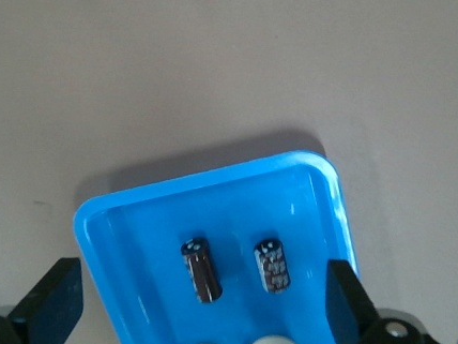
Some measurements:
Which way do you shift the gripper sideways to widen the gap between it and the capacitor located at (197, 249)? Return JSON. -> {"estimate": "right"}
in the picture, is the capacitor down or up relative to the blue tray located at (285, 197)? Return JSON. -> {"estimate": "down"}
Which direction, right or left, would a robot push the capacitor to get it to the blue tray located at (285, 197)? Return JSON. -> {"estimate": "right"}
